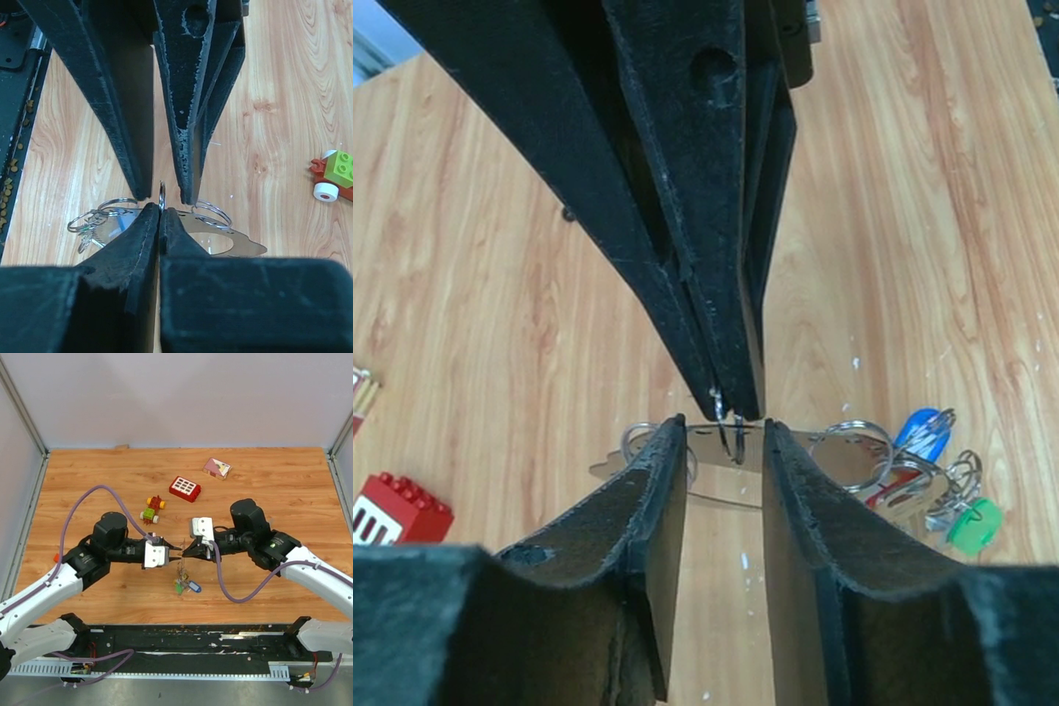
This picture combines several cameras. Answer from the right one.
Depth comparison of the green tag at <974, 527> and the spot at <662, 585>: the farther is the green tag at <974, 527>.
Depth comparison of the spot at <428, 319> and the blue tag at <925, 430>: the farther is the spot at <428, 319>.
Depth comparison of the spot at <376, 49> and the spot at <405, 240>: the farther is the spot at <376, 49>.
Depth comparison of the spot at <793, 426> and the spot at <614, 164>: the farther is the spot at <793, 426>.
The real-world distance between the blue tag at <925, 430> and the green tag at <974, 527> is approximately 5 cm.
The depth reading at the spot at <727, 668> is 33 cm.
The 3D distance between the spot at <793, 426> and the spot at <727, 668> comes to 13 cm.
